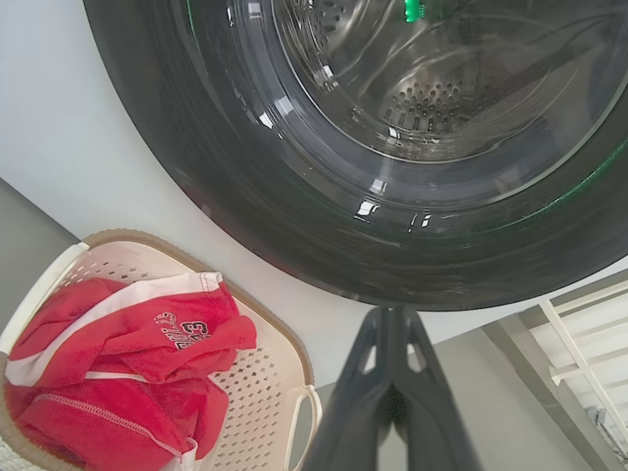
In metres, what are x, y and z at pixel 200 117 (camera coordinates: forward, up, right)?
(0.351, 0.092, -0.087)

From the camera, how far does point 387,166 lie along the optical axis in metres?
0.390

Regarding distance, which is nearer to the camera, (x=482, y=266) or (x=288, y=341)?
(x=482, y=266)

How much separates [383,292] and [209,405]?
0.747 ft

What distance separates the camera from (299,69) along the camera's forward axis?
380 mm

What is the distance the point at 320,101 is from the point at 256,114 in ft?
0.212

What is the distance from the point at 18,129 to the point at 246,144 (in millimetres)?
241

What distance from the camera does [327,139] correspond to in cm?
39.1

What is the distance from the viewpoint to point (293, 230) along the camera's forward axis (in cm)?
38.8

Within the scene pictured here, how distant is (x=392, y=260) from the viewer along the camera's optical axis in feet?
1.255

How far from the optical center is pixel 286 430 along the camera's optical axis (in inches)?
18.60

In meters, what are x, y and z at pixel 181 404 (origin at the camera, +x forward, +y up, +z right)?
(0.443, -0.169, -0.131)

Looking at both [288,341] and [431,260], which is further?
[288,341]

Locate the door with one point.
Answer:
(255, 165)

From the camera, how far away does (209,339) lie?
0.416m

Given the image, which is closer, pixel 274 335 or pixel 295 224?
pixel 295 224

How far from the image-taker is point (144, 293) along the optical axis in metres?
0.458

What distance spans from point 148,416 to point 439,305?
0.930 ft
